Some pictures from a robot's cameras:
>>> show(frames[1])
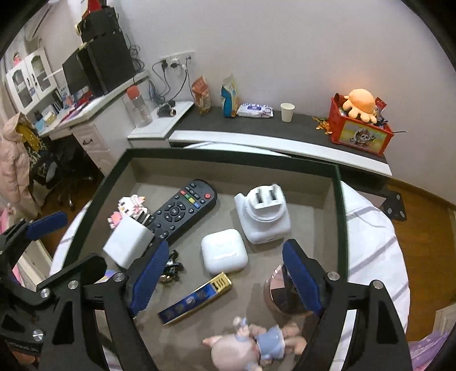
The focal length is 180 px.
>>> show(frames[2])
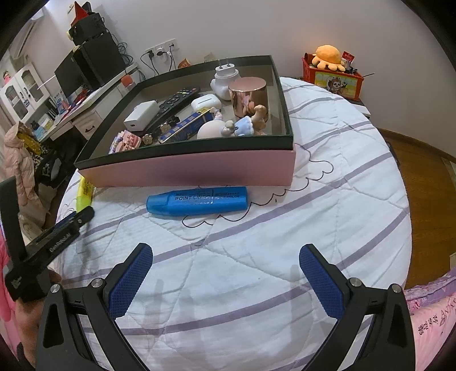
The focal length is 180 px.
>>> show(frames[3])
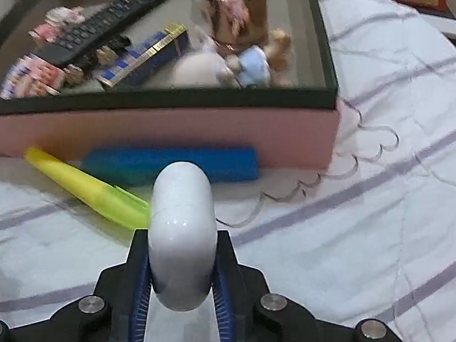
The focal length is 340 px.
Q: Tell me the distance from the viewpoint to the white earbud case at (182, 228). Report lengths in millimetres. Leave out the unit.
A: 91
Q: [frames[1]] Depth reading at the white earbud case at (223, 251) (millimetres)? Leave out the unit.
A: 163
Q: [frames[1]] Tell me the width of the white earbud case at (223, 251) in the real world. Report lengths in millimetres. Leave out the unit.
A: 43
